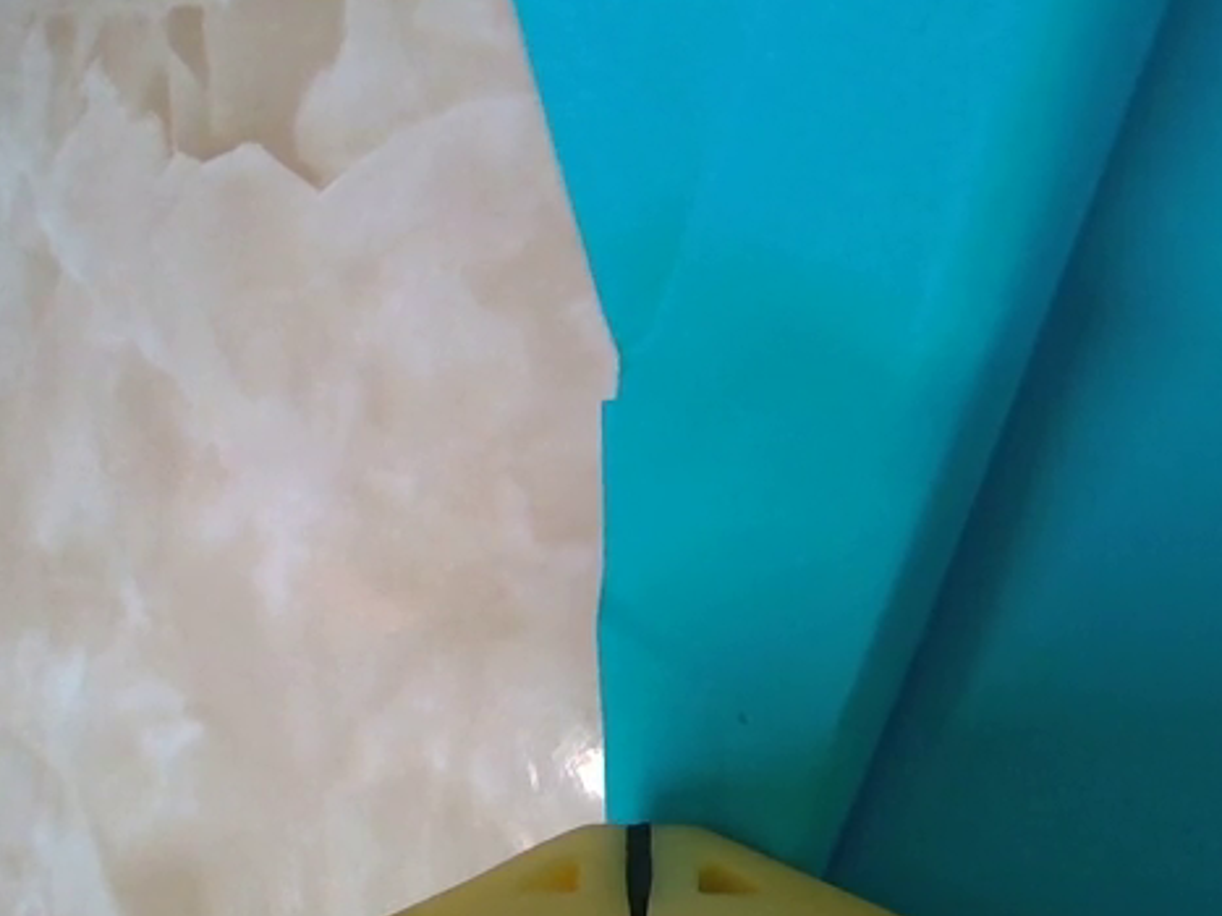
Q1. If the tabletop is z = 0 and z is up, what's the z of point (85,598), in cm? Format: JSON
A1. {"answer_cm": 0.0}

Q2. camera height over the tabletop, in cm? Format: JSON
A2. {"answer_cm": 8.1}

